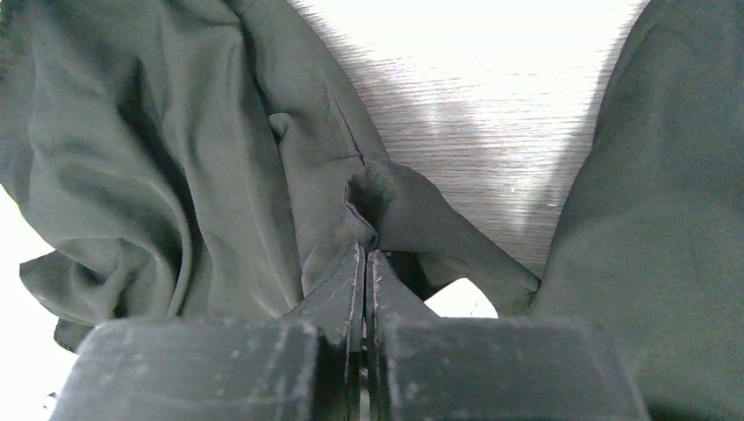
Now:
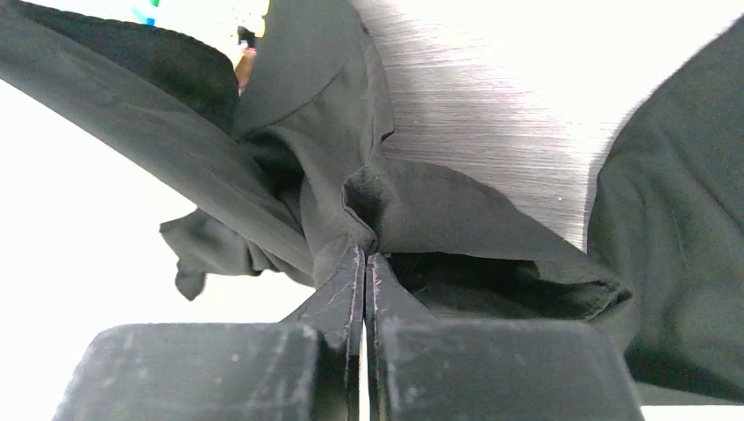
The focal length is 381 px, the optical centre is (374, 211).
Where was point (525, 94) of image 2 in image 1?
[444, 37]
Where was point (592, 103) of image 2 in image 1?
[544, 38]
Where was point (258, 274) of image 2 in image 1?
hidden
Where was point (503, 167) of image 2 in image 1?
[427, 152]
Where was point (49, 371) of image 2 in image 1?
out of view
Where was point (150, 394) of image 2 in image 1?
on the gripper
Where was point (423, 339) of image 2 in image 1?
on the gripper
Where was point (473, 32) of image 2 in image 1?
out of view
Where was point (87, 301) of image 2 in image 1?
out of view
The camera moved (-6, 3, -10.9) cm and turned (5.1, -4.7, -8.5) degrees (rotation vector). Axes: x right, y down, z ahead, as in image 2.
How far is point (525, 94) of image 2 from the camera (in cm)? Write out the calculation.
In image 1: (444, 37)
Lens distortion: small
Corrected for the turn = (444, 37) rotated by (-5.1, 4.7, 8.5) degrees = (496, 87)
Shift in x = 496 - 525 = -29 px
Pixels from centre = 496 - 374 = 122 px
Depth = (focal length * move right - pixels from centre * move ahead) / shift = (381 * (-6) - 122 * (-10.9)) / (-29) = (-2286 - (-1329.8)) / (-29) = -956.2 / (-29) = 33.0 cm
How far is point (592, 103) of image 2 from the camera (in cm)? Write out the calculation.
In image 1: (544, 38)
Lens distortion: small
Corrected for the turn = (544, 38) rotated by (-5.1, 4.7, 8.5) degrees = (598, 100)
Shift in x = 598 - 592 = 6 px, too small to triangulate
Depth by eye ~ 29.6 cm
